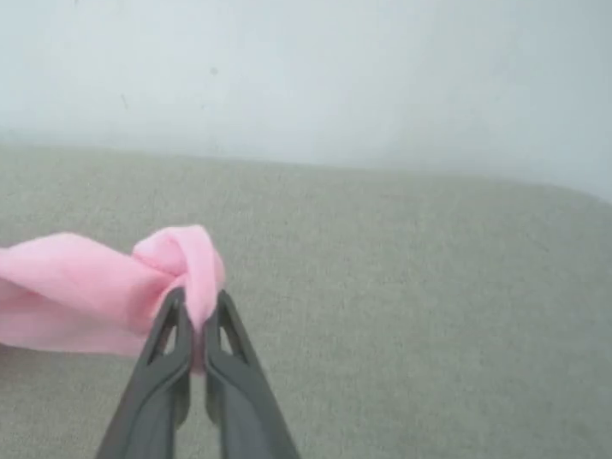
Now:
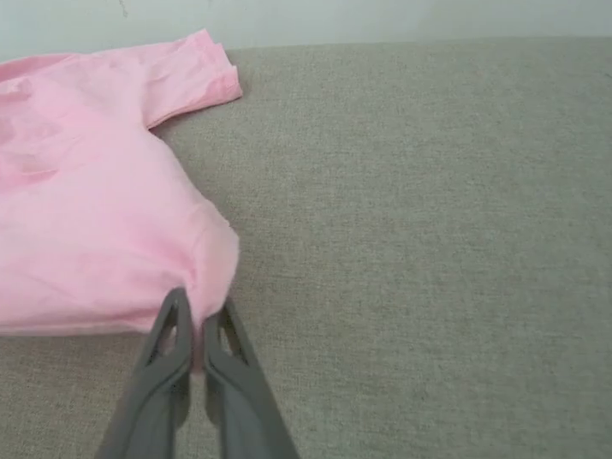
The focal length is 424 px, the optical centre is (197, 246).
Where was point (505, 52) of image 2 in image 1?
[448, 202]
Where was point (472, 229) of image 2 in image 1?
[389, 388]
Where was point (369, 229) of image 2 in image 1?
[307, 380]
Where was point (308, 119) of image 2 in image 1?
[271, 258]
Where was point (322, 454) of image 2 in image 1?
out of view
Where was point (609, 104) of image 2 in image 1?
[525, 269]
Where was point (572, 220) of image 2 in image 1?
[471, 387]
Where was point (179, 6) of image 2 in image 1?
[175, 107]
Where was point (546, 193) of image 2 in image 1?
[455, 358]
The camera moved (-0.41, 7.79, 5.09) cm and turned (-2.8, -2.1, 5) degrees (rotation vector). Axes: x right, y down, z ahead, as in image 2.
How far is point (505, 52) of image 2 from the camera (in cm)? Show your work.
In image 1: (448, 202)
Lens distortion: too large to triangulate
Depth by eye ≈ 34.4 cm
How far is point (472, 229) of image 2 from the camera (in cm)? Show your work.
In image 1: (389, 388)
Lens distortion: small
Without the rotation = (389, 388) rotated by (2.8, 2.1, -5) degrees = (416, 350)
Shift in y = 350 - 229 = 121 px
Pixels from centre = 350 - 246 = 104 px
Depth = (focal length * move down - pixels from centre * move ahead) / shift = (424 * 7.79 - 104 * 5.09) / 121 = (3302.96 - 529.36) / 121 = 2773.6 / 121 = 22.9 cm
